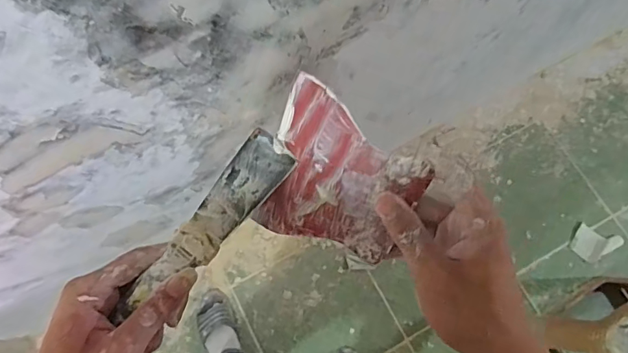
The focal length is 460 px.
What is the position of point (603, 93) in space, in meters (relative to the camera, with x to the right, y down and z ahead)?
(1.096, -0.313, 1.664)

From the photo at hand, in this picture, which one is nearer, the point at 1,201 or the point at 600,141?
the point at 1,201

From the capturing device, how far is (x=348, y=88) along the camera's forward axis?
3.044 feet

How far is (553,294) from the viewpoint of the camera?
4.731 feet

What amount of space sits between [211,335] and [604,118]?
5.031 feet

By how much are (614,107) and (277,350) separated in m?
1.485

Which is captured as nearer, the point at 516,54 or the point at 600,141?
the point at 516,54

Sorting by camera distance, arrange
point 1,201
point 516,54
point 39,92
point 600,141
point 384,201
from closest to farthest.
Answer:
1. point 384,201
2. point 39,92
3. point 1,201
4. point 516,54
5. point 600,141

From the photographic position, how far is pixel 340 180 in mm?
303

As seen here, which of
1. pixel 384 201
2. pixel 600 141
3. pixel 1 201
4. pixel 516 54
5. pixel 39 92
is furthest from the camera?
pixel 600 141

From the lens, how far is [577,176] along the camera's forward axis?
1.550m

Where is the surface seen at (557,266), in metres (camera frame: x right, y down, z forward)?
(0.800, 0.295, 1.451)

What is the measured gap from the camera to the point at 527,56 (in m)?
1.397

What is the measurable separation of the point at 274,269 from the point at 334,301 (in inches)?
8.46

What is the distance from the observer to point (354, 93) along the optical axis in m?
0.962

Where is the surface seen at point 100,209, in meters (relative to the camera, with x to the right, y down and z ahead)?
(-0.415, 0.064, 0.918)

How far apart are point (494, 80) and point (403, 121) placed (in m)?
0.342

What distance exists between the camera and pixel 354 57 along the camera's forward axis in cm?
84.2

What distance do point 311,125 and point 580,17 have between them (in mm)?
1400

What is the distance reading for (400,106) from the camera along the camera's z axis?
1.150 m

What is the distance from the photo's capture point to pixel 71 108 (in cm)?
59.9

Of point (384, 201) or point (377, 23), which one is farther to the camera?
point (377, 23)

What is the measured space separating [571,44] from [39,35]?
5.257ft
